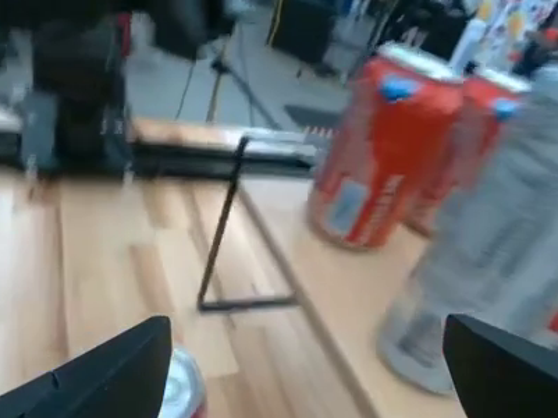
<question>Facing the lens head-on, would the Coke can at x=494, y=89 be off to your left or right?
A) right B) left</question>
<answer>B</answer>
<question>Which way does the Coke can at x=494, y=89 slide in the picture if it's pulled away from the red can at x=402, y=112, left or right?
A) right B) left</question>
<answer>A</answer>
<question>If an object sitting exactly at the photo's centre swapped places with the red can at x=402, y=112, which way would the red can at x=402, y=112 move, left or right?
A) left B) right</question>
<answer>A</answer>
